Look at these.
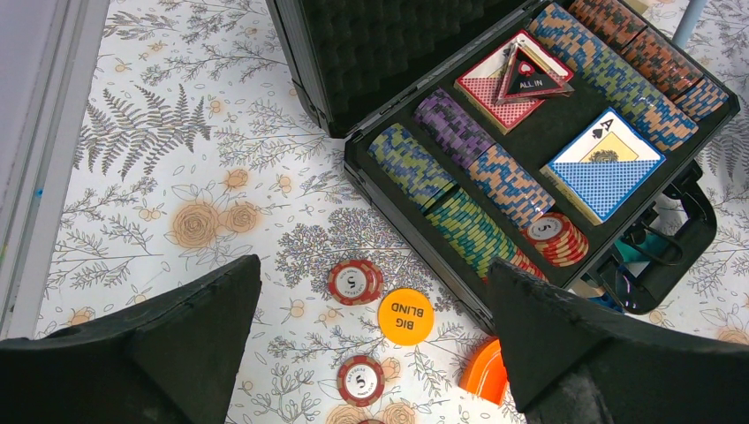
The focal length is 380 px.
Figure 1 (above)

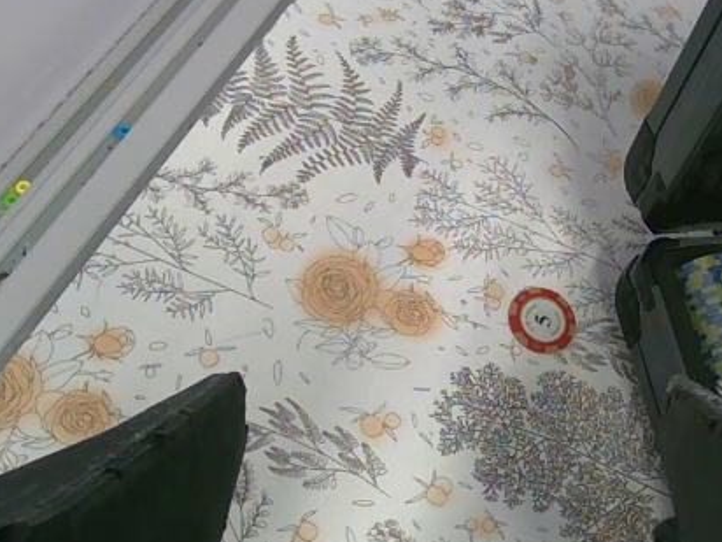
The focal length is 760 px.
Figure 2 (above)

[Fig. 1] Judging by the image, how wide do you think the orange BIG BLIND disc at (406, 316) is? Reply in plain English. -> Probably around 4.9 centimetres.
